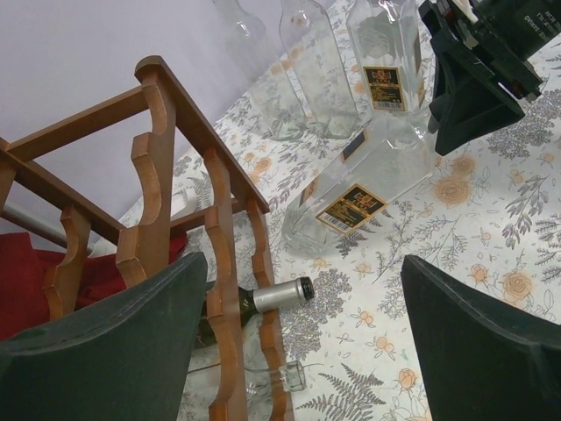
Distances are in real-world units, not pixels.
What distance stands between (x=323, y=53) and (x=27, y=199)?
46.5cm

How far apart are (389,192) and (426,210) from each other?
11.1cm

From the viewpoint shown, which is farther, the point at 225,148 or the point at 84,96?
the point at 84,96

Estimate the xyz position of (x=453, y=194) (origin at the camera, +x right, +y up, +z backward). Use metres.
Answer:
(0.222, 0.021, -0.465)

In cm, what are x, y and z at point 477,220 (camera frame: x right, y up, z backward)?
(23.7, -1.2, -43.4)

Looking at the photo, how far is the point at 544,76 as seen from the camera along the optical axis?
50.5cm

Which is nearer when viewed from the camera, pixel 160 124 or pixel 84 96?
pixel 160 124

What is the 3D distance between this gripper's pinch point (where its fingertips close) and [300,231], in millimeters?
334

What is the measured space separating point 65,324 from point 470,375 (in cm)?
9.2

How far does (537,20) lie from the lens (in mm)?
246

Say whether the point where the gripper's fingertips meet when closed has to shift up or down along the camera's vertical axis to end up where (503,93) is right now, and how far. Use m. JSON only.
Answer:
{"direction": "up", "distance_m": 0.111}

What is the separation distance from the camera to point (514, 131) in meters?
0.48

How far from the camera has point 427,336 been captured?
11.5cm

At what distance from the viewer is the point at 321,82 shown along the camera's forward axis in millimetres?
515

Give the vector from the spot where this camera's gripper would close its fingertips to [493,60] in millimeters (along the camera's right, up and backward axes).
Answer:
(145, 130, -114)

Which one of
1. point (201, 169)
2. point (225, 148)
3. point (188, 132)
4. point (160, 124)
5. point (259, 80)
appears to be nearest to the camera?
point (160, 124)

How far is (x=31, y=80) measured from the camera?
1.760 ft

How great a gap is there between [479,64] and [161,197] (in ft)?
0.84

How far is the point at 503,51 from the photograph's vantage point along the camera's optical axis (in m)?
0.25

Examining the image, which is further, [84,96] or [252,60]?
[84,96]

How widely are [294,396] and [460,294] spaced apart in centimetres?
36.4

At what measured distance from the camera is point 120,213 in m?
0.71

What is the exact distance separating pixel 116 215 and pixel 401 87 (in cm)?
53.1

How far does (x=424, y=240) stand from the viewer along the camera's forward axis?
1.466 ft

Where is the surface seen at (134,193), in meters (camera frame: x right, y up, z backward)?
(-0.264, 0.031, -0.709)

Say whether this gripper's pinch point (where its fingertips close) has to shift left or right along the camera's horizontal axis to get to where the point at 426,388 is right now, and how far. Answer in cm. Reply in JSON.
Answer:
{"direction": "right", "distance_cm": 3.6}

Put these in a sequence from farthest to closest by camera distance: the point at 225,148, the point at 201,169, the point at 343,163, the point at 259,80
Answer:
1. the point at 201,169
2. the point at 259,80
3. the point at 225,148
4. the point at 343,163
